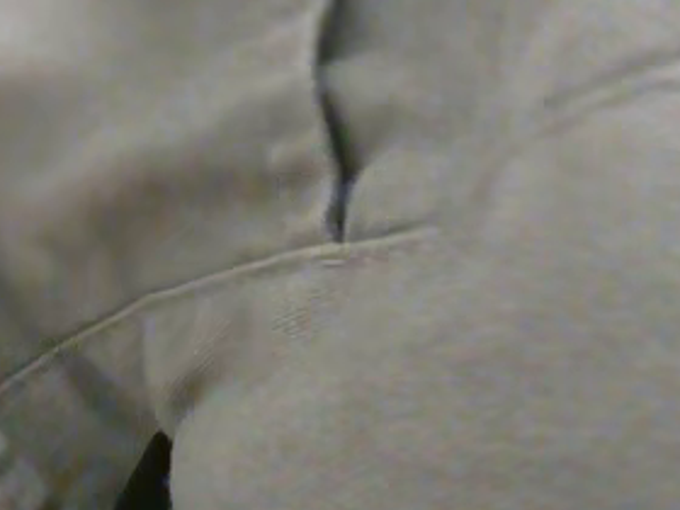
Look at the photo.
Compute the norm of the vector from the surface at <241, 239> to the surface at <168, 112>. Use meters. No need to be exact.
0.02 m
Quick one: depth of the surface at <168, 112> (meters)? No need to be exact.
0.11 m
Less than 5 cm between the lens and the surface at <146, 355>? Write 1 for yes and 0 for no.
0
